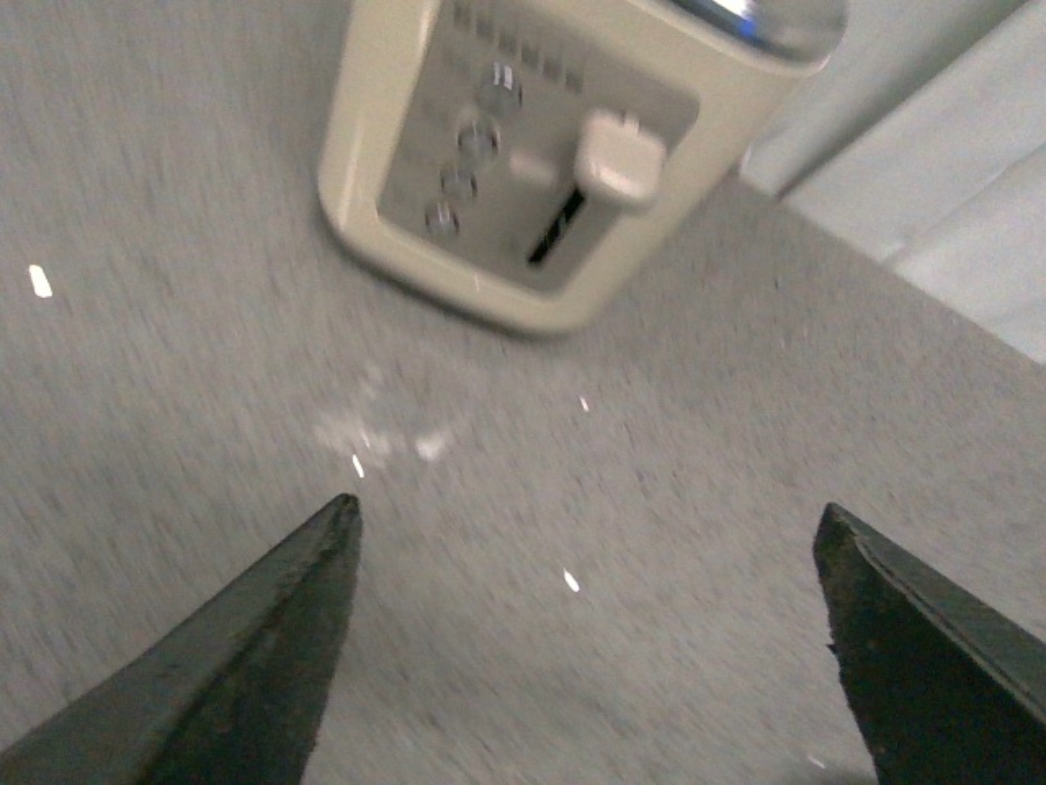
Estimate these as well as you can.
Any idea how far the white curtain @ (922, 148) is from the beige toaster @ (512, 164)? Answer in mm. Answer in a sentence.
The distance separating the white curtain @ (922, 148) and the beige toaster @ (512, 164) is roughly 357 mm.
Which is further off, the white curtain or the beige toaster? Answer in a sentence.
Of the white curtain and the beige toaster, the one farther from the camera is the white curtain.
